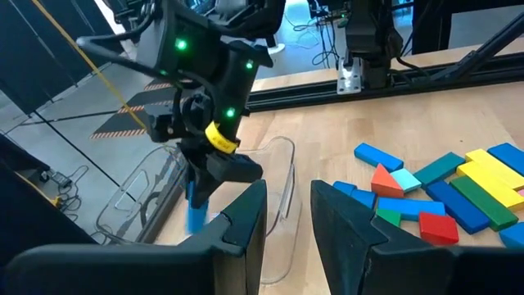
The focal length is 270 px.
fingertips to the short blue block located at x=410, y=207, full move in tool frame pls

Should be 17.2 centimetres to the right, 12.4 centimetres down and 18.9 centimetres forward.

Align with the long green block located at x=503, y=218: left or right?

Hmm, right.

Measured only along the gripper's pointing direction, how far away from the fingertips is the long green block located at x=503, y=218?

About 15.0 centimetres along the axis.

Compared with the jaws, is the yellow block located at x=510, y=177 on the left or the right?

The answer is right.

